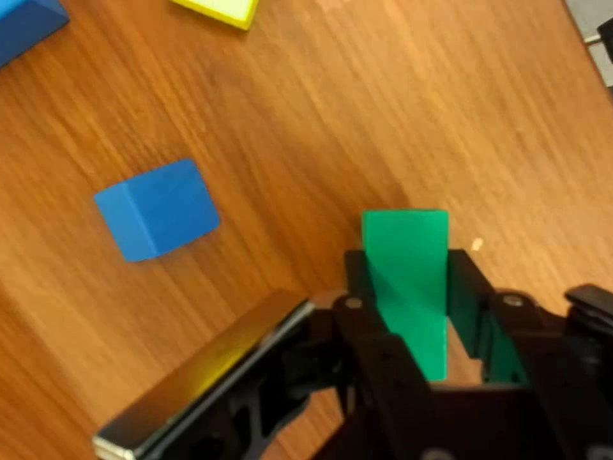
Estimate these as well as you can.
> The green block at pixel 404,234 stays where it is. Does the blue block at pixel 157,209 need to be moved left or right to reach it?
right
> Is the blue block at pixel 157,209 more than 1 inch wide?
yep
